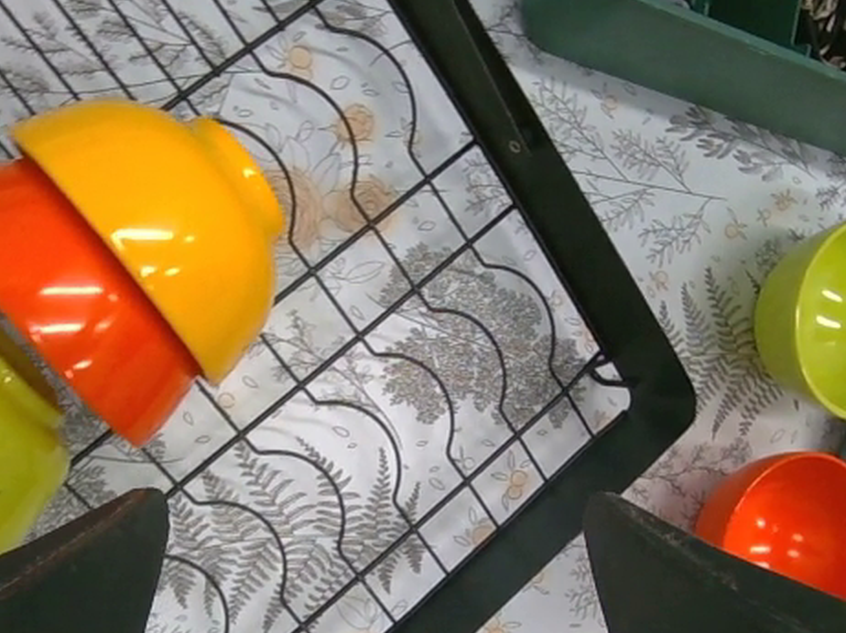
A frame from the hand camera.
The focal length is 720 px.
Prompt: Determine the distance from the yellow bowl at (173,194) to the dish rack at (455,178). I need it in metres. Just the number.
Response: 0.184

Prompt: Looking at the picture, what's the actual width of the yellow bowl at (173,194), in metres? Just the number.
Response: 0.088

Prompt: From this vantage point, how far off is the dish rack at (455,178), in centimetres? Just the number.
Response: 36.3

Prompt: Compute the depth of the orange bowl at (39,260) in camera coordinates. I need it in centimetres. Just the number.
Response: 20.8

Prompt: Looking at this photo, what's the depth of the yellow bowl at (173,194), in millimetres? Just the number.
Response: 219

